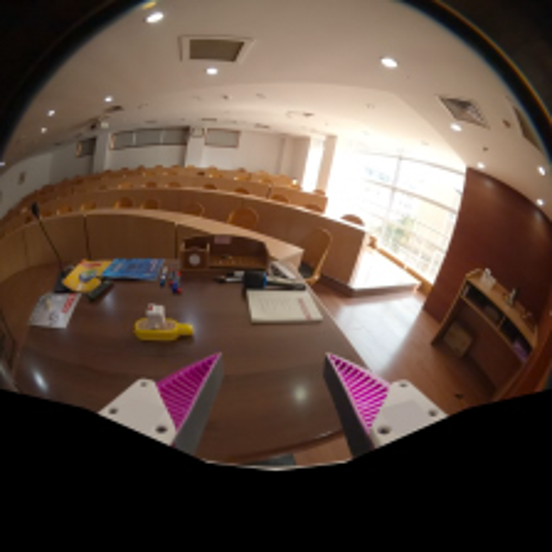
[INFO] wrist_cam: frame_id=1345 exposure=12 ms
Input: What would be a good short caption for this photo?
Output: Gripper over a desk in a lecture hall
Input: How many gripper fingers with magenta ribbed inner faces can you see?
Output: Two
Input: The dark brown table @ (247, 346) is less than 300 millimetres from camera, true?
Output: No
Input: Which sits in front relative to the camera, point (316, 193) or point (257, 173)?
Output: Point (316, 193)
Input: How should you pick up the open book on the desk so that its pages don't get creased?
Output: Close it first, then grip the spine
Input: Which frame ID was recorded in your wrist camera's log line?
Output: The log line recorded frame ID 1345.
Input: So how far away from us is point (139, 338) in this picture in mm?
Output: Roughly 519 millimetres
